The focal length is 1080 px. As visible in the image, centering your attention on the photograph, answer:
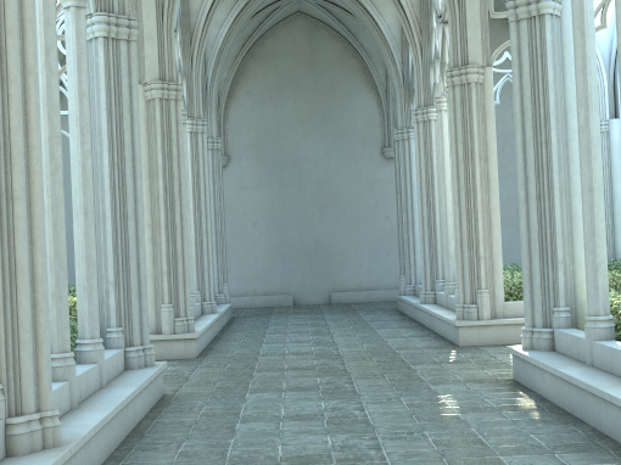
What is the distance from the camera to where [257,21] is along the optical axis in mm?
27445

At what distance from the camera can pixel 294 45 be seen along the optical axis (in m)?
28.7

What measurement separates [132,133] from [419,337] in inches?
297

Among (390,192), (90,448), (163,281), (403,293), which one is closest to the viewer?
(90,448)

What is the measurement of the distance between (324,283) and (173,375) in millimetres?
15245

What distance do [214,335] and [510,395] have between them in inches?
375

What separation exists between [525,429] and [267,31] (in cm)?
2130

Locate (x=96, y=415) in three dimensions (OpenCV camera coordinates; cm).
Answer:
(-160, 137, 803)

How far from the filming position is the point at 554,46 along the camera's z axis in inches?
443

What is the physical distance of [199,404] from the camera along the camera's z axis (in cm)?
1089

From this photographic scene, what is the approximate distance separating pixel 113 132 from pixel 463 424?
4.73m

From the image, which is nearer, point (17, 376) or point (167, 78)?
point (17, 376)

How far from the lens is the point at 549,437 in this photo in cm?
833

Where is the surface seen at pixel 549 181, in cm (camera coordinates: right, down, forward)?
(246, -52, 1120)

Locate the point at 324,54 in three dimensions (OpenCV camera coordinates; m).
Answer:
(0.37, -4.75, 28.75)

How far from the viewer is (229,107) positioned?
94.1 ft

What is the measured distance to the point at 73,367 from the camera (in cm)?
844

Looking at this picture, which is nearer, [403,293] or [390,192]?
[403,293]

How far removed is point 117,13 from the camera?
446 inches

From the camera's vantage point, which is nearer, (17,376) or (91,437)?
(17,376)

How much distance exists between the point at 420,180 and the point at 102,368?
1186 centimetres

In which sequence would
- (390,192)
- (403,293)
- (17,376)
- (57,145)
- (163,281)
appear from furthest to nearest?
(390,192) > (403,293) > (163,281) > (57,145) > (17,376)

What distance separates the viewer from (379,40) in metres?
24.1
